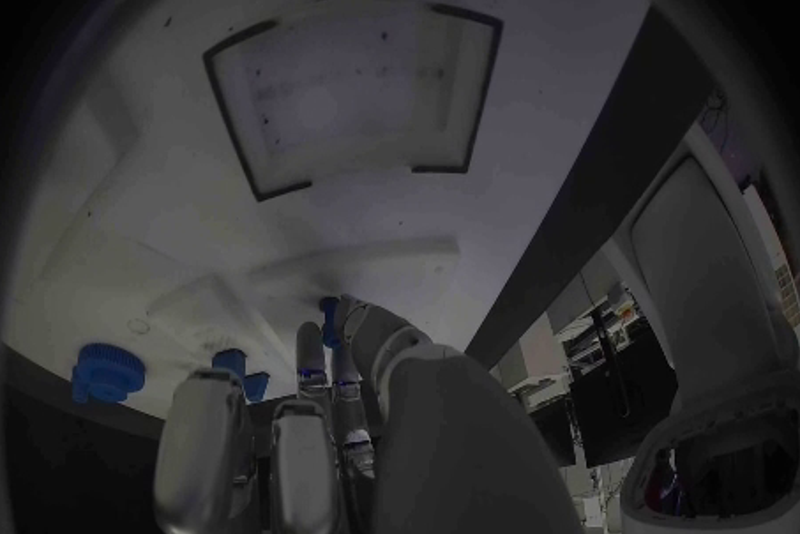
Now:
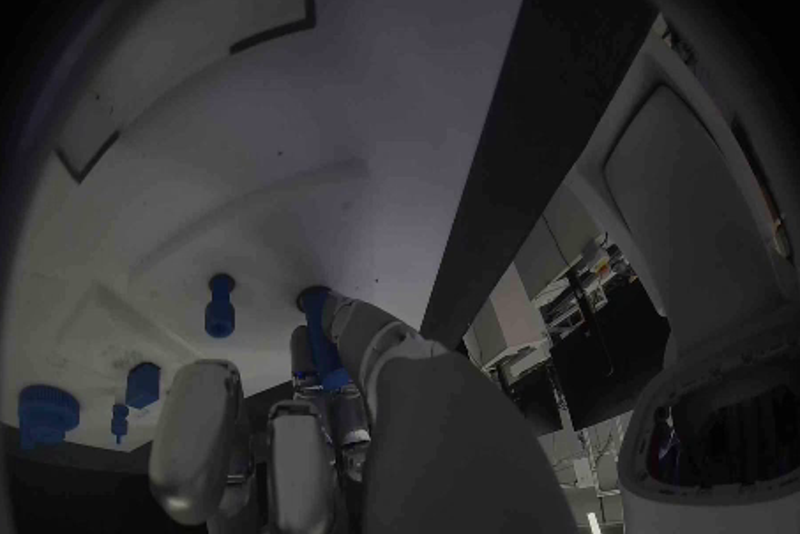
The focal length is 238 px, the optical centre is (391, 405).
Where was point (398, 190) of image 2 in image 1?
[472, 262]
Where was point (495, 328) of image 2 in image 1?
[518, 358]
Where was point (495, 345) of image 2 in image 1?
[517, 374]
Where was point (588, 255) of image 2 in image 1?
[613, 297]
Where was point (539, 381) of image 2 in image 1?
[556, 413]
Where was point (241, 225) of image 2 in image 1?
[361, 269]
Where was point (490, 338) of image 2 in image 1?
[513, 368]
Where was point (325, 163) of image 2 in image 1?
[430, 240]
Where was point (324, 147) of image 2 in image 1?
[432, 230]
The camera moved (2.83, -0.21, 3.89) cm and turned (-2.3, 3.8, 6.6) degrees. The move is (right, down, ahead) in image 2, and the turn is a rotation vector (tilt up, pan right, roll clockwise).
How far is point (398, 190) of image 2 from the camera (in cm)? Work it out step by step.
Same point in image 1: (472, 262)
Lens distortion: too large to triangulate
Depth by eye ≈ 8.9 cm
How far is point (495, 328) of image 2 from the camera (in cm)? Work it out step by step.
Same point in image 1: (518, 358)
Lens distortion: too large to triangulate
Depth by eye ≈ 137.1 cm
